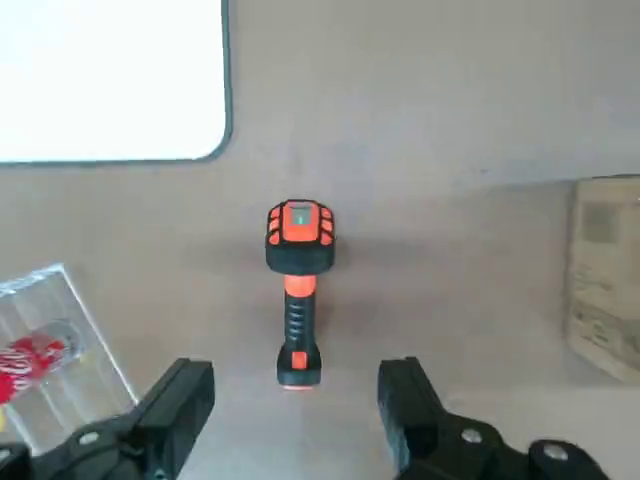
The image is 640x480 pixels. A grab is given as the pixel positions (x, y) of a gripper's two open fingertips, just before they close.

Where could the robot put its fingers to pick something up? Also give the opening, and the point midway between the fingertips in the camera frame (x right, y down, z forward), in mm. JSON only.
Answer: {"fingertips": [[276, 296], [327, 292]], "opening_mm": 54, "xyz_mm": [-23, 54, 411]}

